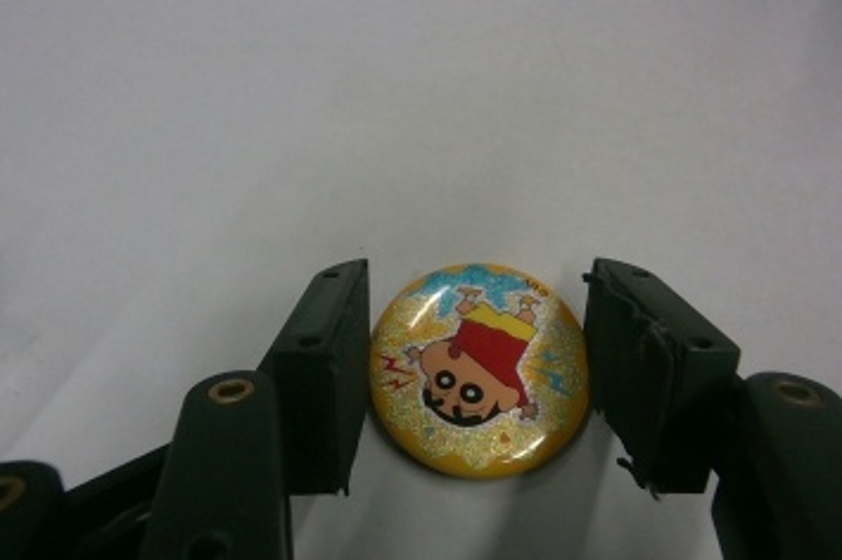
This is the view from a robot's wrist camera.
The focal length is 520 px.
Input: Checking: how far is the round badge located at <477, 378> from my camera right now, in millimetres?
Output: ~88 mm
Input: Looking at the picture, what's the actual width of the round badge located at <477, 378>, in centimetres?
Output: ~3.8 cm
